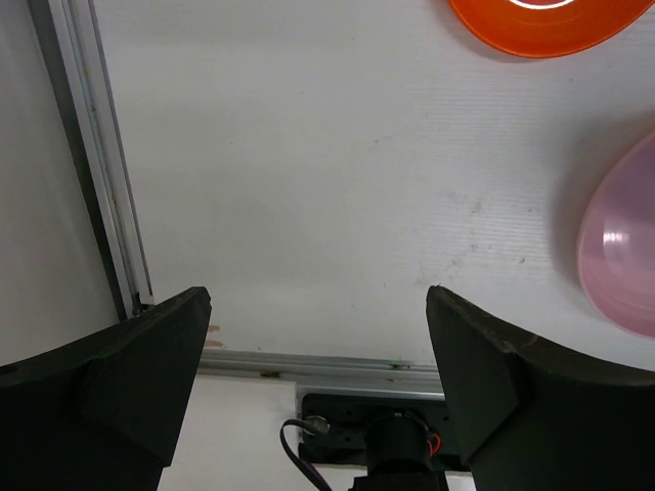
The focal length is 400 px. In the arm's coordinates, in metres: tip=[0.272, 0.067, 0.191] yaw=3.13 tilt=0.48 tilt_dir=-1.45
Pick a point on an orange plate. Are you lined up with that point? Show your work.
Orange plate: at (522, 28)
Where the gripper would land: (339, 179)
Error right in the image ≈ 0.118 m
Error up in the image ≈ 0.101 m
Image right, in the arm's axes = (cos(yaw), sin(yaw)) = (cos(3.13), sin(3.13)) = (-1.000, 0.012)
Image up, in the arm's axes = (-sin(yaw), cos(yaw)) = (-0.012, -1.000)
Move = error right × image right + error up × image up = 0.118 × (-1.000, 0.012) + 0.101 × (-0.012, -1.000) = (-0.119, -0.100) m
New position = tip + move = (0.272, 0.067) + (-0.119, -0.100) = (0.153, -0.033) m
Distance to move = √((-0.119)² + (-0.100)²) = 0.155 m
Lined up (within 0.02 m)? 0.155 ≥ 0.02, so no
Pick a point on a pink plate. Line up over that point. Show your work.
Pink plate: at (617, 232)
Where the gripper would land: (339, 179)
Error right in the image ≈ 0.224 m
Error up in the image ≈ -0.042 m
Image right, in the arm's axes = (cos(yaw), sin(yaw)) = (cos(3.13), sin(3.13)) = (-1.000, 0.012)
Image up, in the arm's axes = (-sin(yaw), cos(yaw)) = (-0.012, -1.000)
Move = error right × image right + error up × image up = 0.224 × (-1.000, 0.012) + (-0.042) × (-0.012, -1.000) = (-0.223, 0.045) m
New position = tip + move = (0.272, 0.067) + (-0.223, 0.045) = (0.049, 0.112) m
Distance to move = √((-0.223)² + 0.045²) = 0.227 m
Lined up to begin with (within 0.02 m)? 0.227 ≥ 0.02, so no
